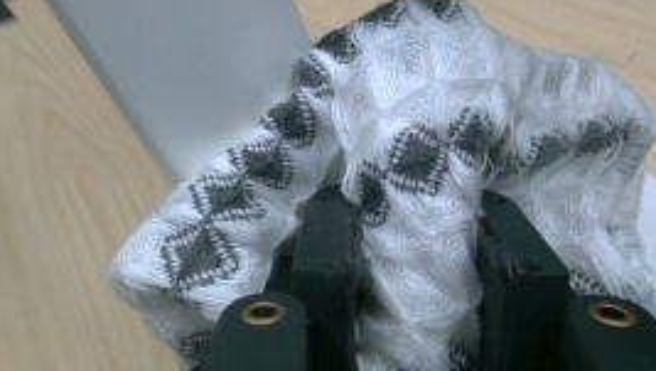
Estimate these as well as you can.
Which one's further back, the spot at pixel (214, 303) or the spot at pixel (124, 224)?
the spot at pixel (124, 224)
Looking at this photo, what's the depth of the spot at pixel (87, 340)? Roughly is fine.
0.20 metres
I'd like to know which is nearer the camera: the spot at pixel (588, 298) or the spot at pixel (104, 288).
the spot at pixel (588, 298)
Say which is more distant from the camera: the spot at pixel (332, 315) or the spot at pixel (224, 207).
the spot at pixel (224, 207)
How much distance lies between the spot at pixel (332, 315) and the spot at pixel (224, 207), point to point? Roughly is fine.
0.04 metres
